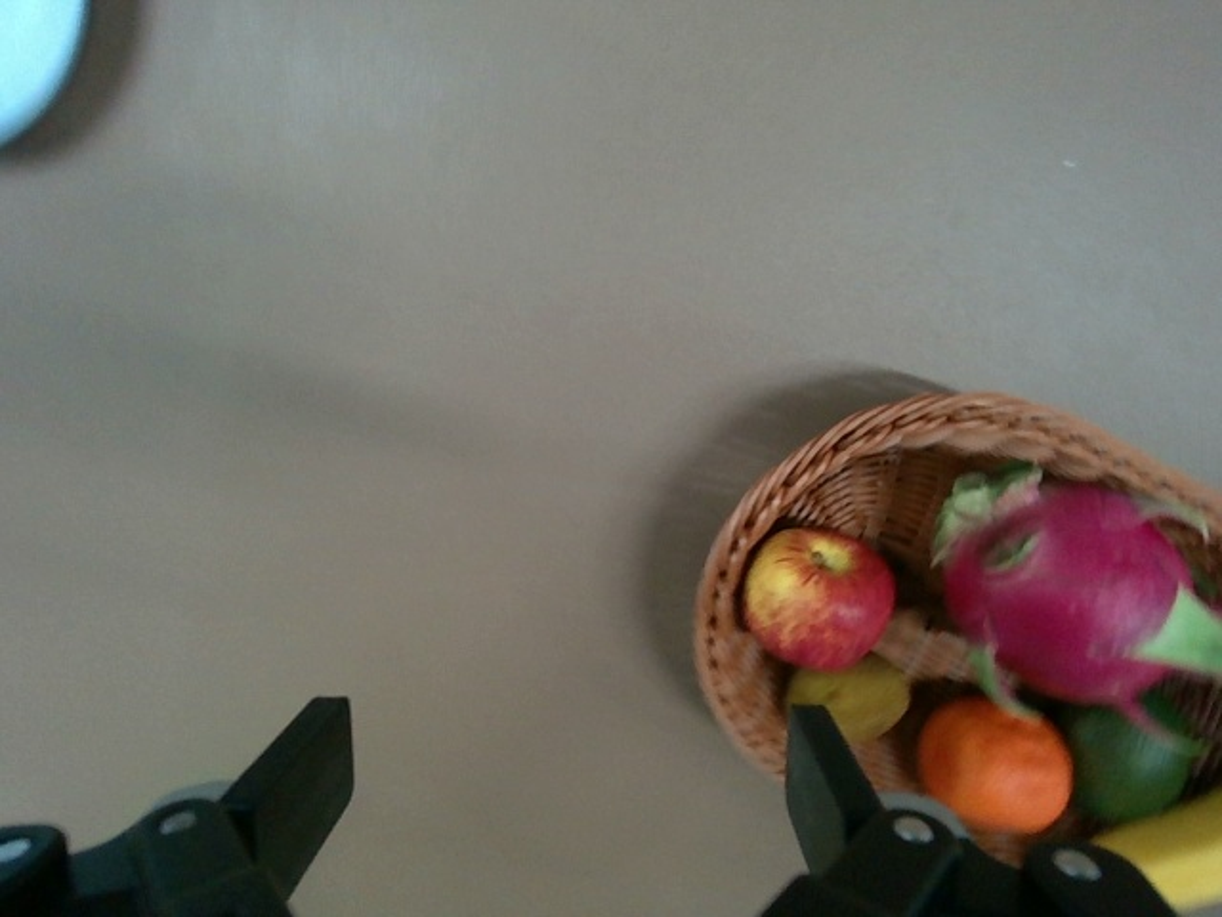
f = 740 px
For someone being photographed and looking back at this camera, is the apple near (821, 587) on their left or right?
left
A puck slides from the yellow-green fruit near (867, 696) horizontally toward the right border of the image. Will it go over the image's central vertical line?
no
